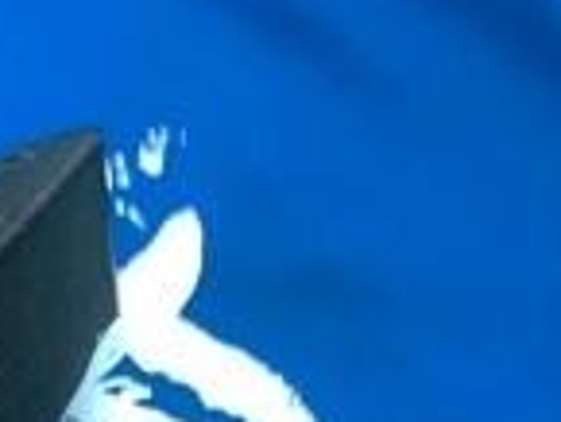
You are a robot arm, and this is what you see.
1. Estimate depth: point x=121, y=203.
A) 3.4 centimeters
B) 2.0 centimeters
C) 10.7 centimeters
D) 6.1 centimeters
C) 10.7 centimeters
2. what is distance of point x=237, y=331 to the camera
A) 4.9 centimeters
B) 9.9 centimeters
B) 9.9 centimeters
3. How far from the camera would you say point x=249, y=249 is?
A) 10.1 centimeters
B) 50.8 centimeters
C) 29.7 centimeters
D) 17.3 centimeters
A) 10.1 centimeters
